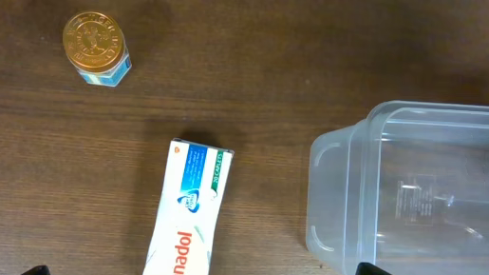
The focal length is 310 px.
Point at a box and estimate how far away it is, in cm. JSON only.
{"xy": [177, 269], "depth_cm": 23.4}
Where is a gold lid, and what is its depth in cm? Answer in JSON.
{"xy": [94, 41], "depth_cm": 20.5}
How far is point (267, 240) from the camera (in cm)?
27.6
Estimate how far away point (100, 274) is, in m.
0.255
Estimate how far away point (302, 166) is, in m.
0.281
